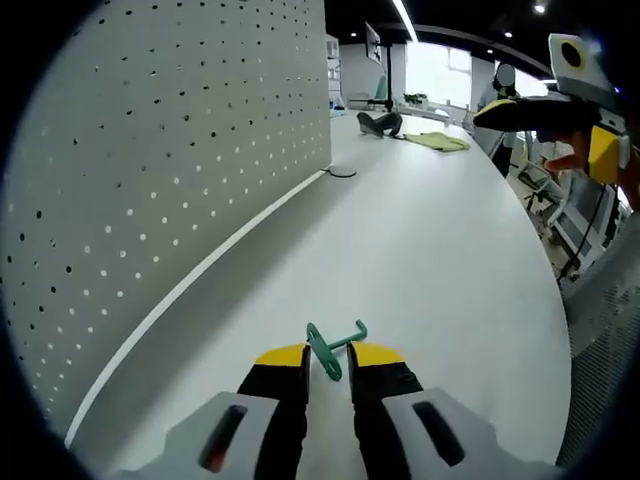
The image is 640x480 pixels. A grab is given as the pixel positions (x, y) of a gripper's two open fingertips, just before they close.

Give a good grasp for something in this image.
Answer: [[302, 366], [343, 344]]

